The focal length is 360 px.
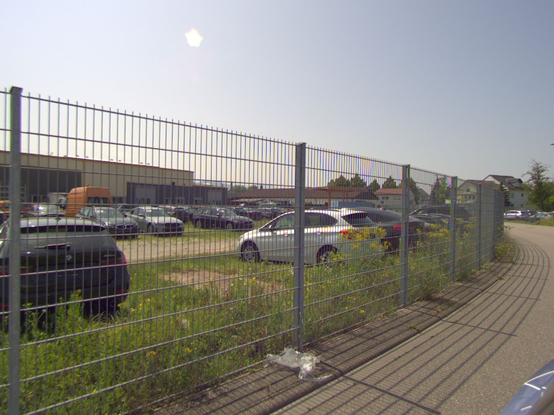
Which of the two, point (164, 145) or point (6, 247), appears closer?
point (6, 247)

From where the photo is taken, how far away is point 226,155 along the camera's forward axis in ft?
9.83

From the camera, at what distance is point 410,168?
5.56 meters

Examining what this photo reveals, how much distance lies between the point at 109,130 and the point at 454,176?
6.82 meters

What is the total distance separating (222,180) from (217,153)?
218 mm

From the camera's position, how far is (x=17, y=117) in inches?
74.9

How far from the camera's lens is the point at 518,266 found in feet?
33.3

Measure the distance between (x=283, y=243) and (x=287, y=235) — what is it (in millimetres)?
255

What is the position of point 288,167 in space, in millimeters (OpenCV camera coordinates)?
(104, -371, 3521)

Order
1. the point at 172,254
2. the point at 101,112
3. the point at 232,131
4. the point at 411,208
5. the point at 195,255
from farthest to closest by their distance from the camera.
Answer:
the point at 172,254 → the point at 195,255 → the point at 411,208 → the point at 232,131 → the point at 101,112

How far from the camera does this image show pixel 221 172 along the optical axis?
9.55 ft

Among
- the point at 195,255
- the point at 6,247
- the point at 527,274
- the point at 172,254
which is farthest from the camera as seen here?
the point at 172,254

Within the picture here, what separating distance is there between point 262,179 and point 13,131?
1.89 metres

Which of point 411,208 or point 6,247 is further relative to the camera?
point 411,208

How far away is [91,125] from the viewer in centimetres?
220

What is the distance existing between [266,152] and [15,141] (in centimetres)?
194

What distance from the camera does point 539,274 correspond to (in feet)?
29.6

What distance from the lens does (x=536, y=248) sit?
589 inches

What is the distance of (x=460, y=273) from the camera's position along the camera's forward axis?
7.92 meters

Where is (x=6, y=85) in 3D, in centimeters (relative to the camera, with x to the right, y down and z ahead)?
(-149, -65, 187)

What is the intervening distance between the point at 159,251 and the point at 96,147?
11420mm

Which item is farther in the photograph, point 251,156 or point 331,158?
point 331,158

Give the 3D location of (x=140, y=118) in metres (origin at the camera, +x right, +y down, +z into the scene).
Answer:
(-0.94, -0.59, 2.41)
